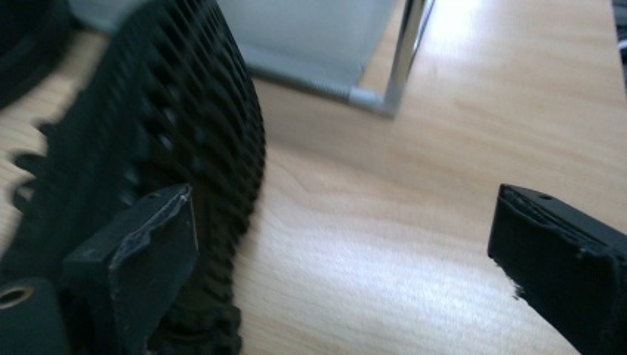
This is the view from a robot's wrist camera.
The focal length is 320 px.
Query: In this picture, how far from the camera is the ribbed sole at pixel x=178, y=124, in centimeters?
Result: 11.6 cm
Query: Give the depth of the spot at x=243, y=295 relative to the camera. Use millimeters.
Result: 163 mm
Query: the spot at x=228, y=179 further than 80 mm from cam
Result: yes
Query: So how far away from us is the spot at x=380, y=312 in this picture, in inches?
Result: 6.3 in
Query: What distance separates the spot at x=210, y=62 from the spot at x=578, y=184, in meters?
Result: 0.224 m
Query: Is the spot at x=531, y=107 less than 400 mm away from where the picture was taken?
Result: yes
